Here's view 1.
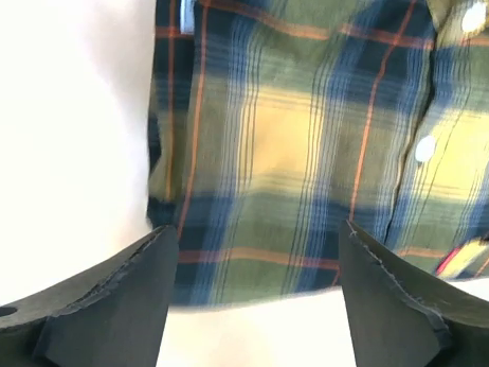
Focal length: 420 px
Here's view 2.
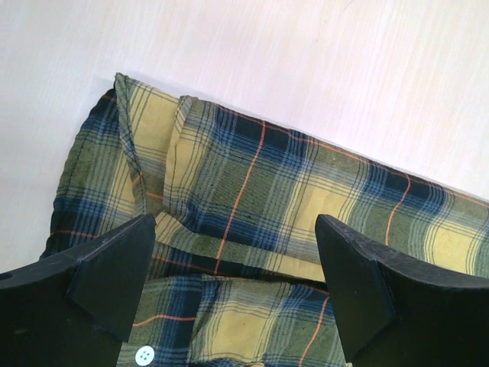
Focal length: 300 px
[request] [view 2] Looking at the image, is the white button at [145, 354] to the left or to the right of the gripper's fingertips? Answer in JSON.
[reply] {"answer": "left"}
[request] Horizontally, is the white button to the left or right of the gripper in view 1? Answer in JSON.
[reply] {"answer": "right"}
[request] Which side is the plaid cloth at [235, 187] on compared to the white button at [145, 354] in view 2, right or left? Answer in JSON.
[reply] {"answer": "right"}
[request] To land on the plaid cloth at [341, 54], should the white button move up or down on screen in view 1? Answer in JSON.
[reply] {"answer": "up"}
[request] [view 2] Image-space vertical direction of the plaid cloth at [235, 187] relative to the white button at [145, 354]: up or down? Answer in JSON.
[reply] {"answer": "up"}
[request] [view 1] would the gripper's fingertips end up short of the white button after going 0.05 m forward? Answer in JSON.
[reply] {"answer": true}
